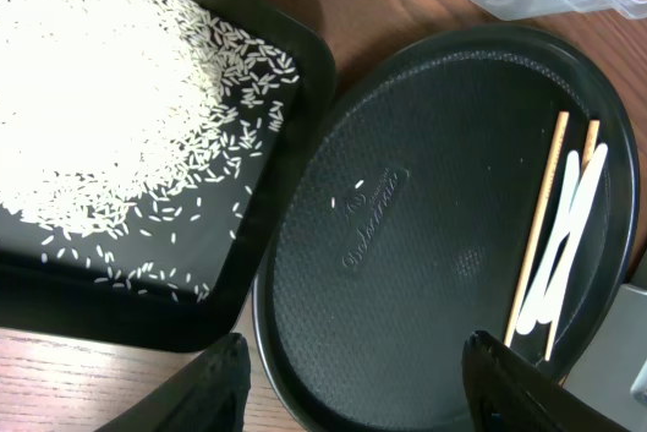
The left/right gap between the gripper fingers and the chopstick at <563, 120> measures 171 millimetres right.
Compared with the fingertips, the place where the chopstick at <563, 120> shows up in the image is higher.
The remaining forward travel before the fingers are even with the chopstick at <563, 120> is 258 millimetres.
